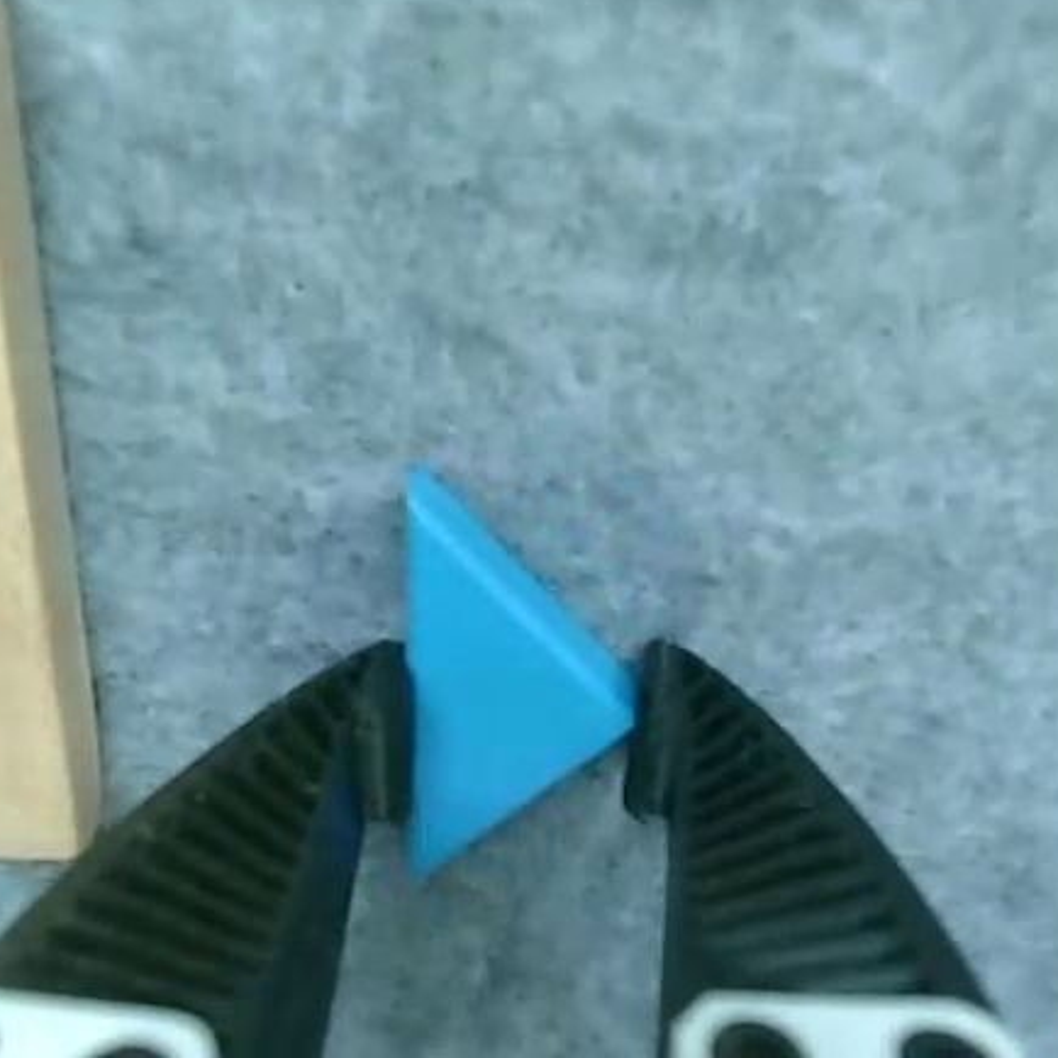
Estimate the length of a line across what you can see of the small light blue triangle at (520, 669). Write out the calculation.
True size ~ 2.2 cm
Edges: (410, 671), (625, 669)
Size in the image = sqrt((625 - 410)**2 + (671 - 669)**2) = 215 px
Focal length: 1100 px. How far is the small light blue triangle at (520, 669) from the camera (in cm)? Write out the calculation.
Distance = focal length * true size / size in the image = 1100 * 2.2 / 215 = 11.3 cm
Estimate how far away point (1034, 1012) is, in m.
0.131
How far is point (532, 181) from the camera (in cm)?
10.0
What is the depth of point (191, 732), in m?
0.122
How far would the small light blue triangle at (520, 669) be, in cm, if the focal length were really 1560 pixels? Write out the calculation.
Distance = focal length * true size / size in the image = 1560 * 2.2 / 215 = 16.0 cm
